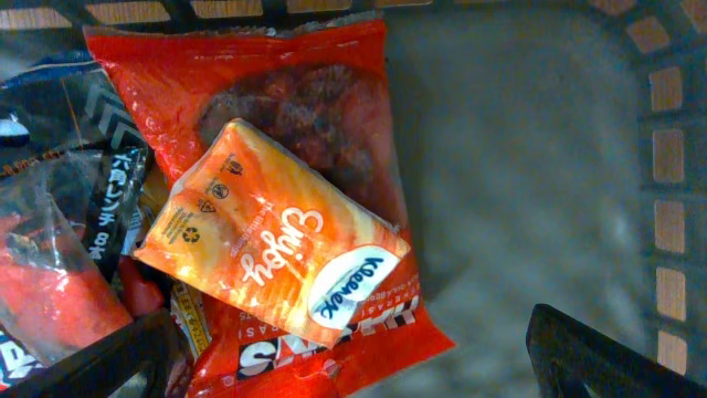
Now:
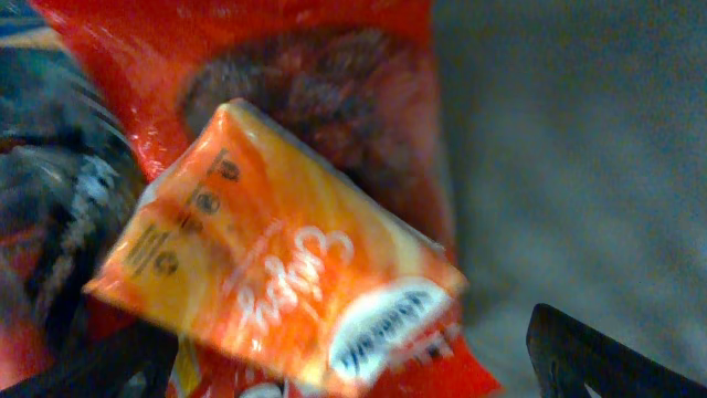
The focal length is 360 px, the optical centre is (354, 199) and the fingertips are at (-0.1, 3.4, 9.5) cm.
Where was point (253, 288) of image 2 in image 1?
[252, 254]
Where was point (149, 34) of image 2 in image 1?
[175, 74]
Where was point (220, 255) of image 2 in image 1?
[228, 230]
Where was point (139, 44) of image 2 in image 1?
[167, 81]
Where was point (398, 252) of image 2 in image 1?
[358, 227]
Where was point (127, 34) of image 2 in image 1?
[159, 74]
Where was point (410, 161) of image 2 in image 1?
[369, 162]
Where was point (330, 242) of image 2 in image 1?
[308, 219]
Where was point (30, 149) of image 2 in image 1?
[76, 153]
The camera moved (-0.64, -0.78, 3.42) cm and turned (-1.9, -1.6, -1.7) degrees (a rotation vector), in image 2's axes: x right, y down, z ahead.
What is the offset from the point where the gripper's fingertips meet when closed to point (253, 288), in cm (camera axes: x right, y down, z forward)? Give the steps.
In image 1: (252, 254)
Lens distortion: small
Without the rotation = (252, 254) rotated by (1.9, 1.6, 1.7) degrees = (262, 239)
Parallax in y = 239 - 288 = -49 px
Pixels from centre = 239 - 199 = 40 px
Depth = (focal length * move down - pixels from centre * move ahead) / parallax = (360 * (-0.78) - 40 * 3.42) / (-49) = (-280.8 - 136.8) / (-49) = -417.6 / (-49) = 8.5 cm
Right of the camera = (x - centre x) * depth / focal length = (253 - 354) * 8.5 / 360 = -2.4 cm
Down from the camera = (y - centre y) * depth / focal length = (288 - 199) * 8.5 / 360 = 2.1 cm
Offset = (right, down, depth) - fingertips = (-2.4, 2.1, 8.5) - (-0.1, 3.4, 9.5) = (-2.3, -1.3, -1.0) cm
Would closing now pinch that exact spot? maybe
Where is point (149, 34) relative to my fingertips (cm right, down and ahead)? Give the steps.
In image 1: (175, 74)
Lens distortion: small
Without the rotation = (175, 74) rotated by (1.9, 1.6, 1.7) degrees = (189, 57)
Parallax in x = 189 - 149 = 40 px
Pixels from centre = 189 - 354 = -165 px
Depth = (focal length * move right - pixels from centre * move ahead) / parallax = (360 * (-0.64) - (-165) * 3.42) / 40 = (-230.4 - (-564.3)) / 40 = 333.9 / 40 = 8.3 cm
Right of the camera = (x - centre x) * depth / focal length = (149 - 354) * 8.3 / 360 = -4.7 cm
Down from the camera = (y - centre y) * depth / focal length = (34 - 199) * 8.3 / 360 = -3.8 cm
Offset = (right, down, depth) - fingertips = (-4.7, -3.8, 8.3) - (-0.1, 3.4, 9.5) = (-4.6, -7.2, -1.2) cm
Would closing now pinch that exact spot? no
